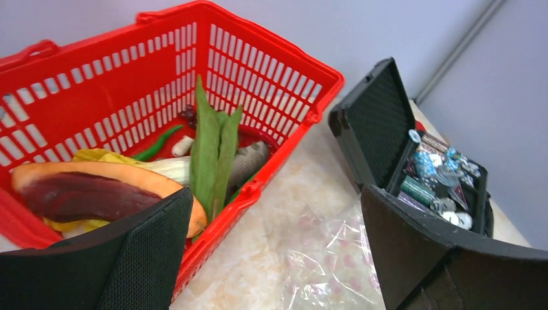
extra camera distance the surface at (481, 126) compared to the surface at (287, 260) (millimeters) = 331
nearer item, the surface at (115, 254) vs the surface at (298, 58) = surface at (115, 254)
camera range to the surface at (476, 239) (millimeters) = 78
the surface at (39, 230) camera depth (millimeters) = 214
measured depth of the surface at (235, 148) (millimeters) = 485
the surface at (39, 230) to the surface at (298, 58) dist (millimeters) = 418
